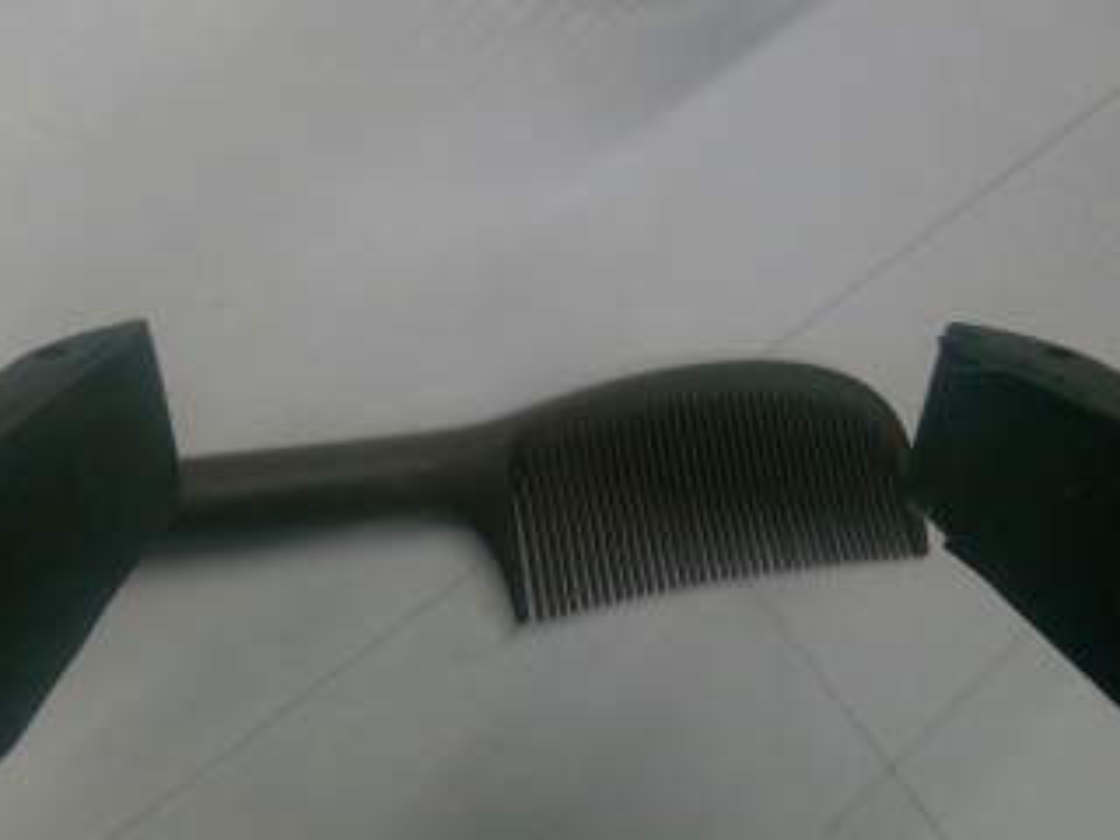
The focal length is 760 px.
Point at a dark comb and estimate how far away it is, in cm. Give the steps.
Position in the image: (705, 474)
Edges: (528, 413), (563, 613)
Span in pixels = √((563 − 528)² + (613 − 413)²) = 203 px
True span ≈ 4.6 cm
Depth = focal length × true span ÷ span in pixels = 760 × 4.6 ÷ 203 = 17.2 cm
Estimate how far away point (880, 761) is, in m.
0.17
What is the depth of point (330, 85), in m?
0.20
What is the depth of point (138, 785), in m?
0.16
